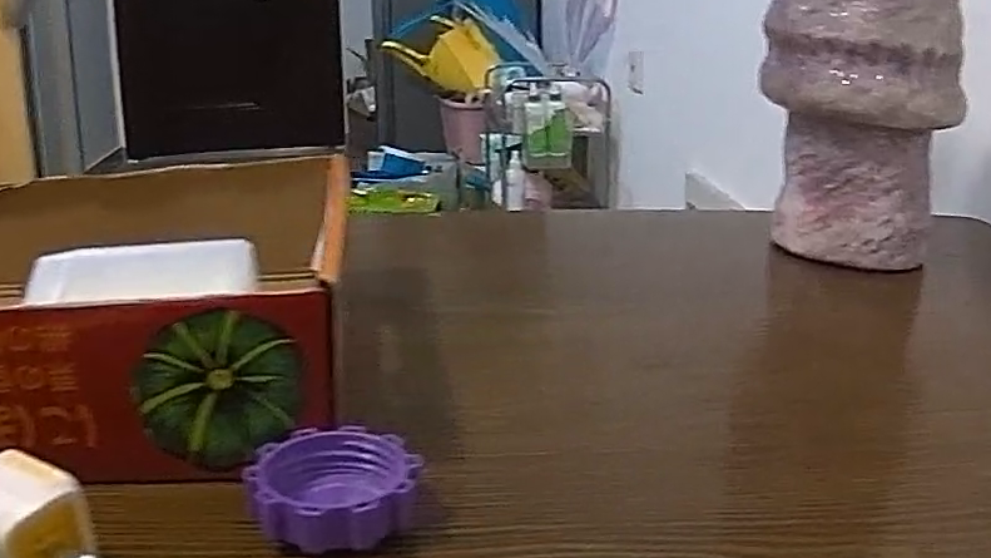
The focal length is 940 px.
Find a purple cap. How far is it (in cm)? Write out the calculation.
Location: (318, 470)
Opposite edges: (247, 494), (416, 488)
Span in pixels = √((416 - 247)² + (494 - 488)²) = 169 px
True span ≈ 5.1 cm
Depth = focal length · true span / span in pixels = 940 · 5.1 / 169 = 28.4 cm
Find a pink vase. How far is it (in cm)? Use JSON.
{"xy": [861, 63], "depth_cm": 47.2}
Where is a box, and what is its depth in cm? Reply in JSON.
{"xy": [117, 391], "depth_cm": 30.7}
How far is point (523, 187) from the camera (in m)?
2.079
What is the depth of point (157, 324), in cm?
29.8
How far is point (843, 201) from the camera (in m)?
0.518
